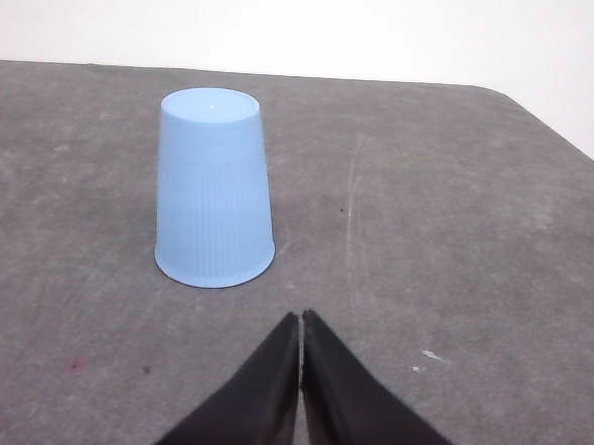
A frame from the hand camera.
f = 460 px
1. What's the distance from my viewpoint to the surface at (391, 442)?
68 mm
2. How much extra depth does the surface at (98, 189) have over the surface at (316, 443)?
292 mm
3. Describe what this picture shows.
A light blue cup stands upside down on a worn grey surface, with the dark tips of a gripper at the bottom edge.
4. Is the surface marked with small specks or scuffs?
Yes, the surface has several small specks and scuffs.
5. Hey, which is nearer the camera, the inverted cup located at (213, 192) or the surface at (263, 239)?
the inverted cup located at (213, 192)
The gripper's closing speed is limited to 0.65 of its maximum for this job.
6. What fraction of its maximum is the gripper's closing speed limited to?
0.65 of its maximum
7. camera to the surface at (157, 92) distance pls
592 mm
